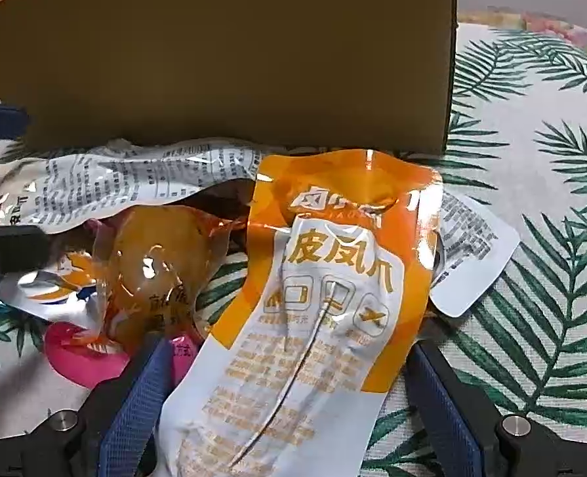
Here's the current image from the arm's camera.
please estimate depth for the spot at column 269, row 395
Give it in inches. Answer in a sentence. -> Along the camera's viewing axis, the spot at column 269, row 395 is 3.8 in out.
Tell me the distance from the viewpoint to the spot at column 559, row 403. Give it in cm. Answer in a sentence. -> The estimated depth of the spot at column 559, row 403 from the camera is 10.3 cm.
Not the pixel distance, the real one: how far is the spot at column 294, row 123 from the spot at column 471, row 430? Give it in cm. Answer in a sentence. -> distance from the spot at column 294, row 123 to the spot at column 471, row 430 is roughly 16.4 cm
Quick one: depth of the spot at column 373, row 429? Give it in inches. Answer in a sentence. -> Relative to the camera, the spot at column 373, row 429 sits at a depth of 4.4 in.
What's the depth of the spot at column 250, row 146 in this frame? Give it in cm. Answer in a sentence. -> The range from the camera to the spot at column 250, row 146 is 21.3 cm.
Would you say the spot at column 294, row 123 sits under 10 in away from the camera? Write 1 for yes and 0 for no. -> 1
